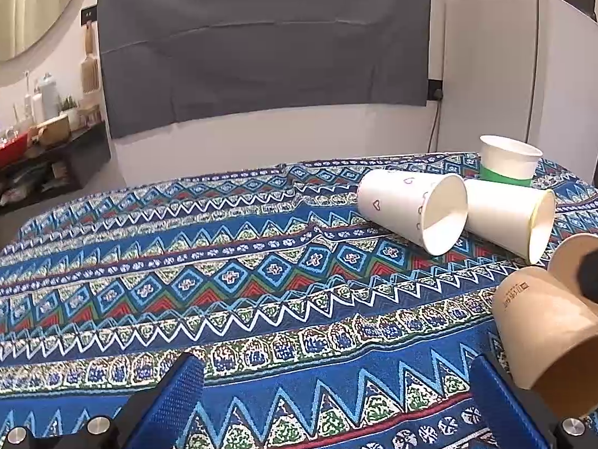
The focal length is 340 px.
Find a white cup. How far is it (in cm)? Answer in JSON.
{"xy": [424, 208], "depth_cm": 25.3}
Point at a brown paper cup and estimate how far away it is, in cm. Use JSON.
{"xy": [563, 353], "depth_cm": 11.8}
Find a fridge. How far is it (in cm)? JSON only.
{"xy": [527, 63], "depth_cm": 75.2}
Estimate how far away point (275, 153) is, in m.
1.11
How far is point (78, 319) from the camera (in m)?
0.21
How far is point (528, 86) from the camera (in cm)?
78.4
